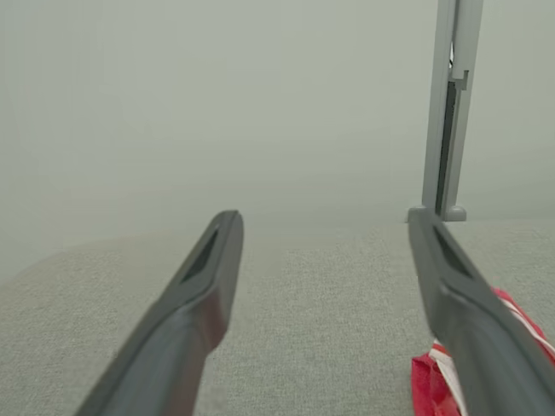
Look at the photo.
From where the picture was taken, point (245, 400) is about 28 centimeters away.
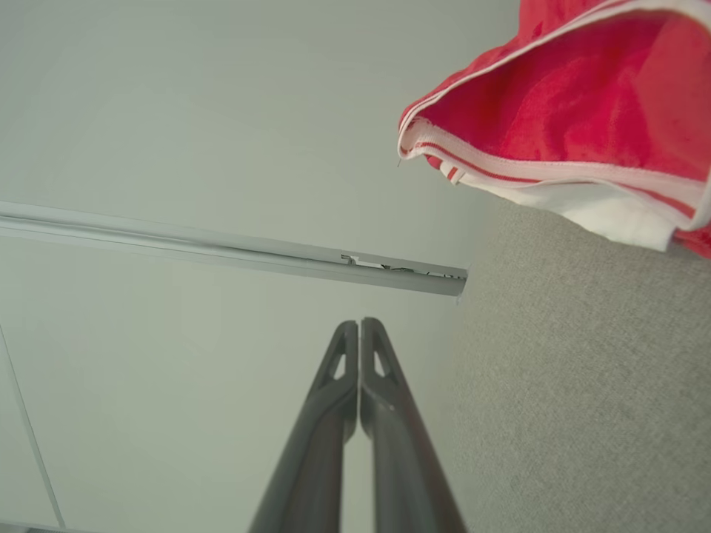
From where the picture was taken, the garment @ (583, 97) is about 16 centimeters away.
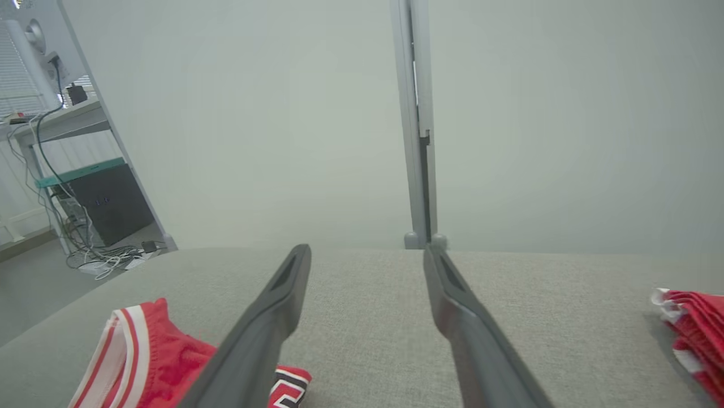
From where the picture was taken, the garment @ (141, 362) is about 21 centimeters away.
